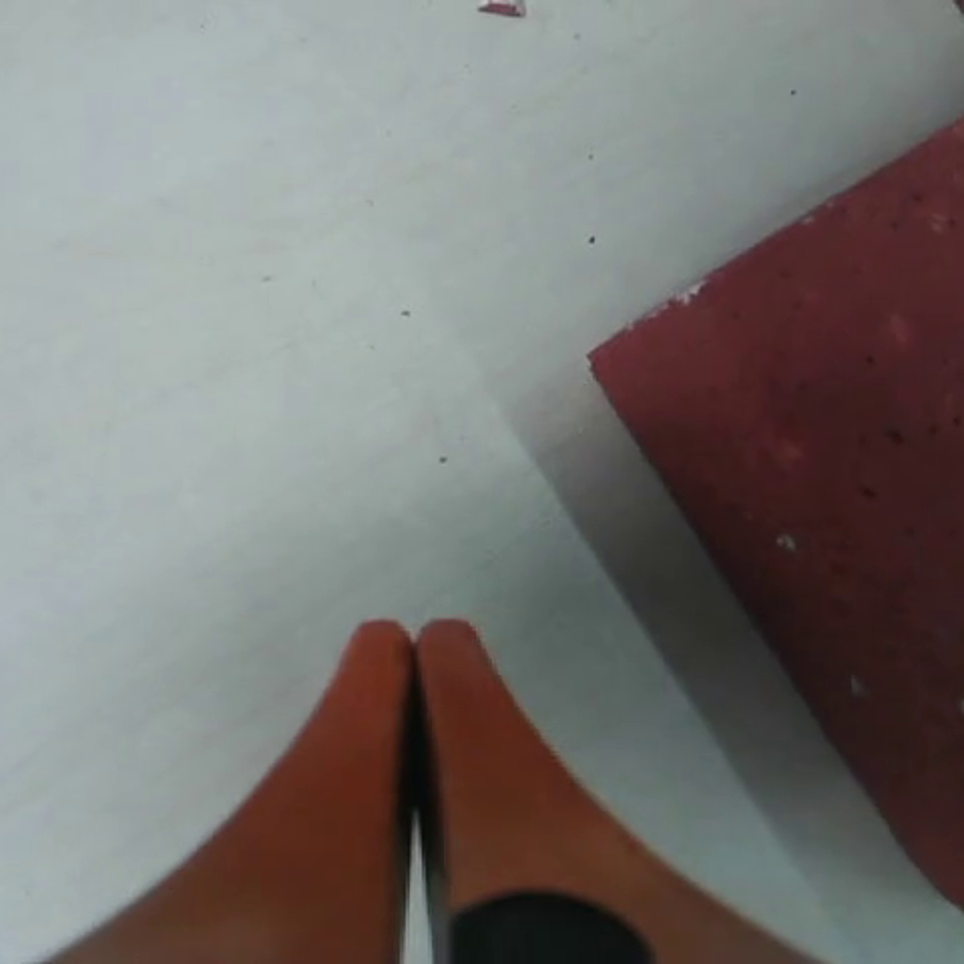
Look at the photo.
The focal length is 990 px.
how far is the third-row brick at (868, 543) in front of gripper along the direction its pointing I'd say 2.2 cm.
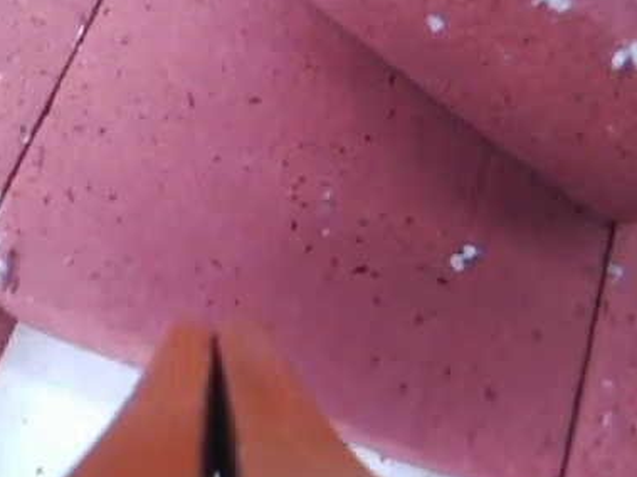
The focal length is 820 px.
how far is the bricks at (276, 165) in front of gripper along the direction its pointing I'd say 6.2 cm.
